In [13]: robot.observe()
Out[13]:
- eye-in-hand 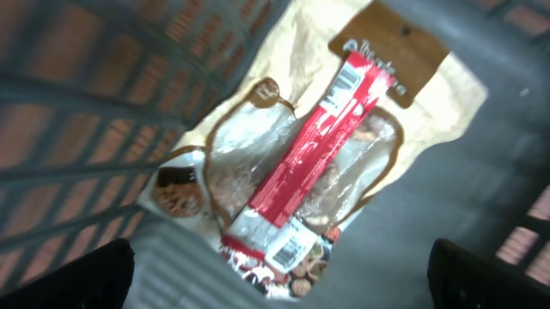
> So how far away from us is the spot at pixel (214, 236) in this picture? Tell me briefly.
About 20.1 cm.
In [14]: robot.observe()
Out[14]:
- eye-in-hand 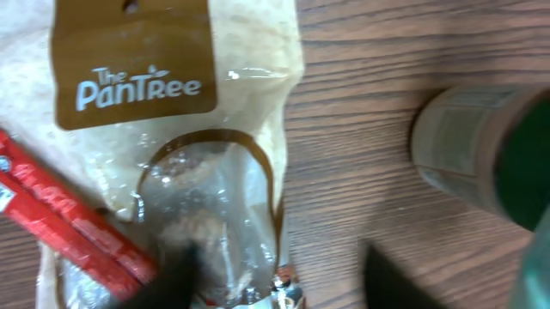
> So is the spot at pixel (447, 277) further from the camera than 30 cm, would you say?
no
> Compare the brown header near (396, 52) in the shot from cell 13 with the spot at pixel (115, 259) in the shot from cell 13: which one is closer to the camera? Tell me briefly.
The spot at pixel (115, 259) in the shot from cell 13 is in front.
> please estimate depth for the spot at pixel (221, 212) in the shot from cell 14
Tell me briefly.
Depth: 13.0 cm.
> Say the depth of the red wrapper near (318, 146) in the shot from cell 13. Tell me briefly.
Roughly 18.5 cm from the viewpoint.
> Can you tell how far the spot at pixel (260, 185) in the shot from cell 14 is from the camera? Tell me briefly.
It's 14.3 cm away.
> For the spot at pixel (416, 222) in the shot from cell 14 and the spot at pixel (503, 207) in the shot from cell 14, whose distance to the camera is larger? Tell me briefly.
Looks like the spot at pixel (416, 222) in the shot from cell 14.
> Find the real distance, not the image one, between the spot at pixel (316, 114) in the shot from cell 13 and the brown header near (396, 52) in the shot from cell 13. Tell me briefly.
approx 7.2 cm
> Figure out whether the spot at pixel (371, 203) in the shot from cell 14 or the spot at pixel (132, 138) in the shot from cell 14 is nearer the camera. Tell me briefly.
The spot at pixel (132, 138) in the shot from cell 14 is closer to the camera.
